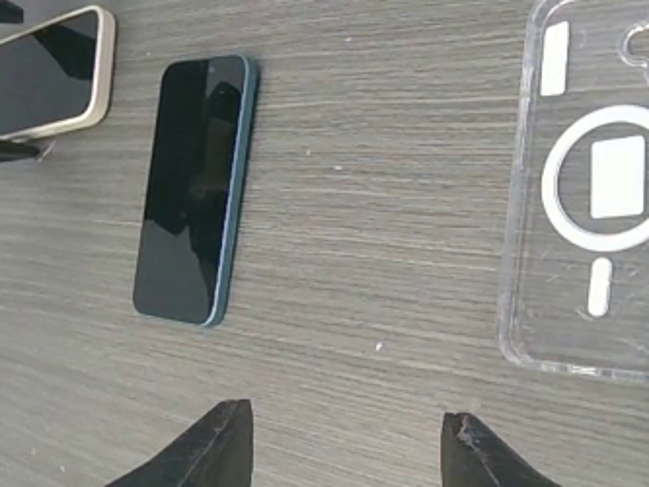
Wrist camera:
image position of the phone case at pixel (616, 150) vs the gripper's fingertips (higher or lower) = higher
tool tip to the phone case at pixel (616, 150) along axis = 0.159m
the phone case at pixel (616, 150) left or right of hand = right
